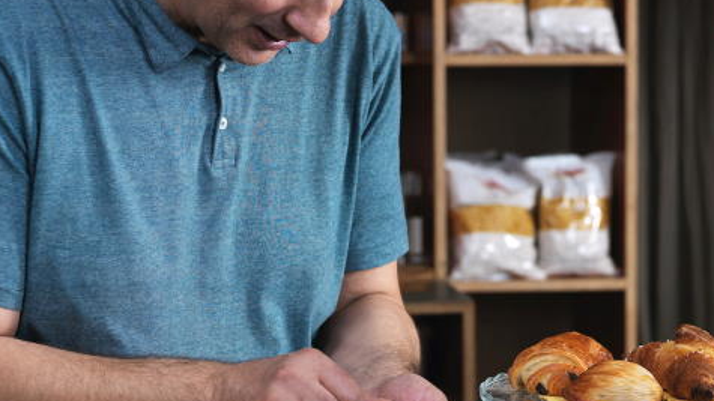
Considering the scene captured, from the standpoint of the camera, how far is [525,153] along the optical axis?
12.2 ft

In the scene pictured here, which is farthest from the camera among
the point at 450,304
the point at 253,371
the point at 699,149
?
the point at 699,149

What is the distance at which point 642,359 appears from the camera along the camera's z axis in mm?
1412

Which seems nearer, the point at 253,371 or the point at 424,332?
the point at 253,371

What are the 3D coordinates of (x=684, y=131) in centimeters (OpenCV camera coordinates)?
(91, -19, 368)

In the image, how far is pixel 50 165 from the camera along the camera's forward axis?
4.49 ft

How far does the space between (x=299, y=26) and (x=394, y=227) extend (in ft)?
1.23

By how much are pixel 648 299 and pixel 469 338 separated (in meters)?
0.87

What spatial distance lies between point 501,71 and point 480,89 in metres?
0.08

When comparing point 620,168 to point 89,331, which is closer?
point 89,331

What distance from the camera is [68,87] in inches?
54.6

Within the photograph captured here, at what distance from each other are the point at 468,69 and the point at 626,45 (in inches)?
21.6

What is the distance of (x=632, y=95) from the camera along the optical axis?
10.7 feet

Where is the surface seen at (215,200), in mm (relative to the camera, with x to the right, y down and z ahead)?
(-153, 0, 1442)

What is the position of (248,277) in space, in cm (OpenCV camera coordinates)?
(-12, 8, 147)

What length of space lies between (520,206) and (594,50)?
16.7 inches

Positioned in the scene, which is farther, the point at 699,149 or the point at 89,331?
the point at 699,149

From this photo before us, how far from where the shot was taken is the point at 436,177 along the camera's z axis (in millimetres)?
3254

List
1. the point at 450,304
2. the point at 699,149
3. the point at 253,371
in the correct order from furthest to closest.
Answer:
1. the point at 699,149
2. the point at 450,304
3. the point at 253,371

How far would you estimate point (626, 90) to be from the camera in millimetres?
3270

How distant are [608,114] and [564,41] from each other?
0.90 ft

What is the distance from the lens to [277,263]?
1.48 m

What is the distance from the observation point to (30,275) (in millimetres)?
1381
